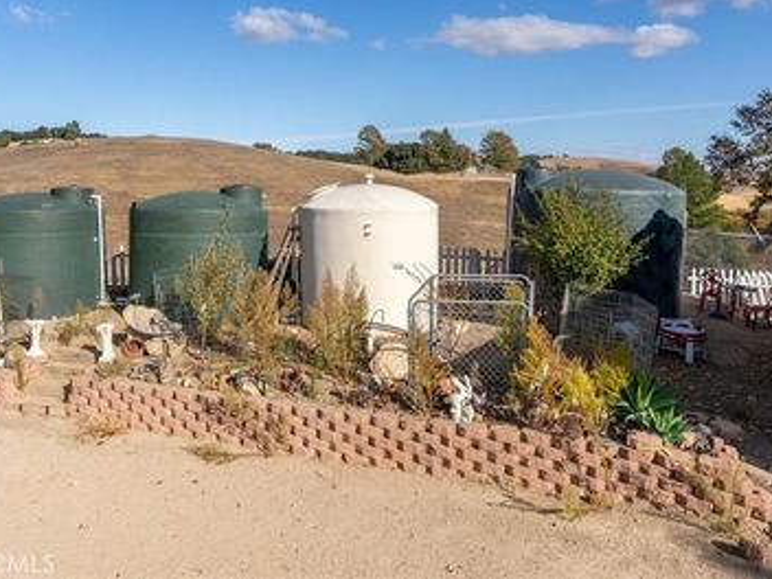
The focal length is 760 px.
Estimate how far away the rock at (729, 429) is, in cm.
768.0
